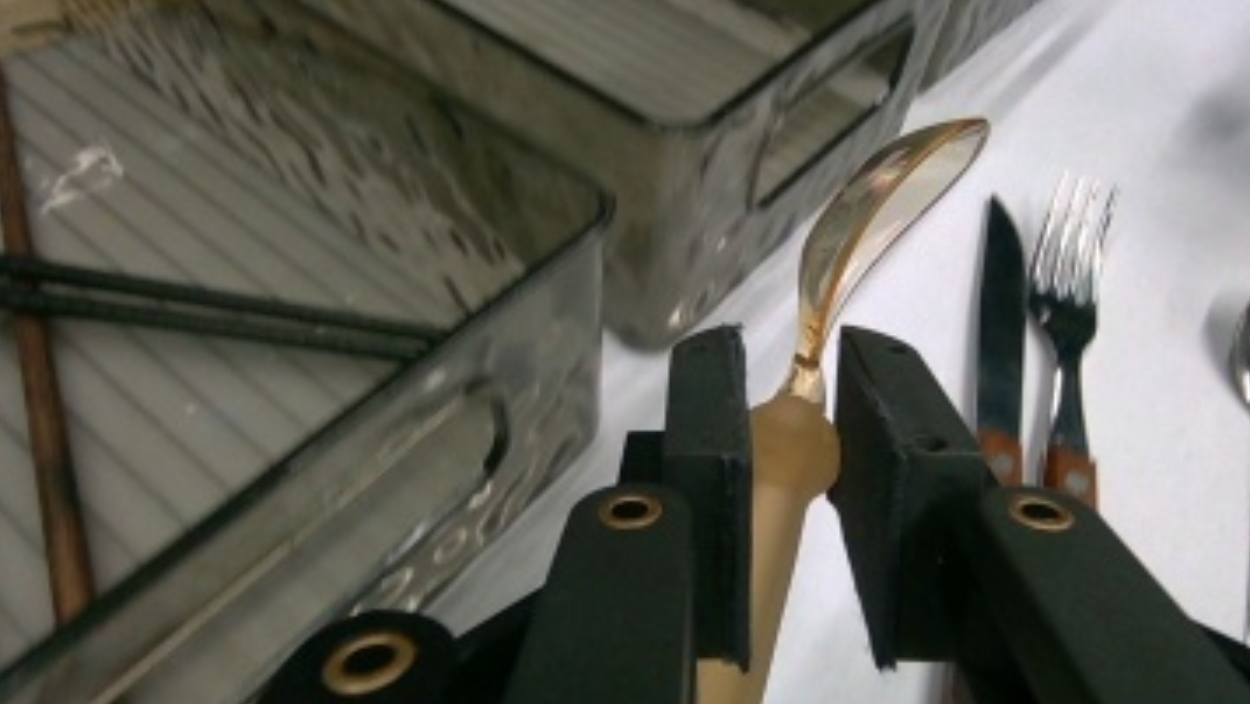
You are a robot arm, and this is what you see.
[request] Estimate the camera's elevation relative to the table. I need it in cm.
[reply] 17.0
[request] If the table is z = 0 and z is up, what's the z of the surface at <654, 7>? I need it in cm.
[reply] 0.0
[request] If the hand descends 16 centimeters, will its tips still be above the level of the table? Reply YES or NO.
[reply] NO
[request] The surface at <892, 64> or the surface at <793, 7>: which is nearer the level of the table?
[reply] surface at <793, 7>
